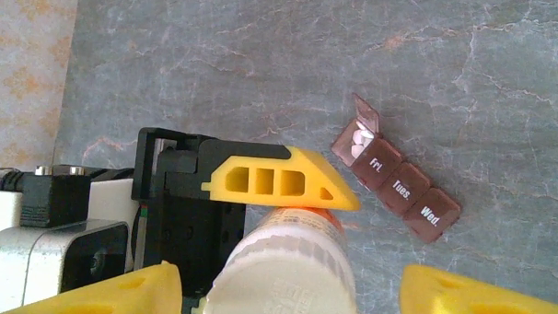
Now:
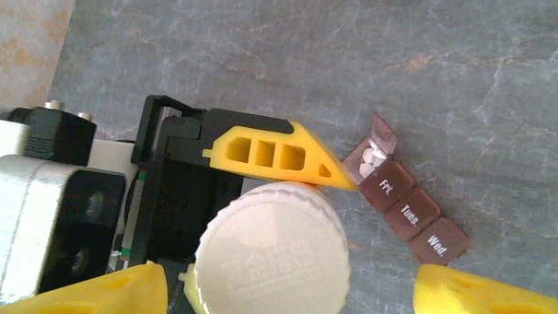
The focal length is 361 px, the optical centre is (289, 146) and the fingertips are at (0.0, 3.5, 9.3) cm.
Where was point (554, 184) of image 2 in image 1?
[539, 143]
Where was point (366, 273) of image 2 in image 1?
[368, 251]
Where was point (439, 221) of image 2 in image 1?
[430, 192]
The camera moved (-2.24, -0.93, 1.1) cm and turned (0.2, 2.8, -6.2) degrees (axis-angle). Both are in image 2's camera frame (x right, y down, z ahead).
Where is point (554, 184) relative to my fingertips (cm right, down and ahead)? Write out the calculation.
Same point in image 1: (539, 143)
Lens distortion: small
Corrected for the turn = (539, 143) rotated by (-0.2, -2.8, 6.2) degrees = (513, 170)
Shift in x = 513 - 554 = -41 px
Pixels from centre = 513 - 289 = 224 px
Depth = (focal length * move right - pixels from centre * move ahead) / shift = (361 * (-2.24) - 224 * 1.1) / (-41) = (-808.64 - 246.4) / (-41) = -1055.04 / (-41) = 25.7 cm
Right of the camera: about 19.2 cm
Down from the camera: about 2.8 cm
Offset = (right, down, depth) - fingertips = (19.2, 2.8, 25.7) - (0.0, 3.5, 9.3) = (19.2, -0.7, 16.4) cm
Would closing now pinch that exact spot? no
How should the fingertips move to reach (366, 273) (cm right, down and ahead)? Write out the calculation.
Same point in image 1: (368, 251)
Lens distortion: small
Corrected for the turn = (368, 251) rotated by (-0.2, -2.8, 6.2) degrees = (338, 258)
Shift in x = 338 - 366 = -28 px
Pixels from centre = 338 - 289 = 49 px
Depth = (focal length * move right - pixels from centre * move ahead) / shift = (361 * (-2.24) - 49 * 1.1) / (-28) = (-808.64 - 53.9) / (-28) = -862.54 / (-28) = 30.8 cm
Right of the camera = (x - centre x) * depth / focal length = (366 - 289) * 30.8 / 361 = 6.6 cm
Down from the camera = (y - centre y) * depth / focal length = (273 - 146) * 30.8 / 361 = 10.8 cm
Offset = (right, down, depth) - fingertips = (6.6, 10.8, 30.8) - (0.0, 3.5, 9.3) = (6.6, 7.3, 21.5) cm
Would closing now pinch that exact spot? no
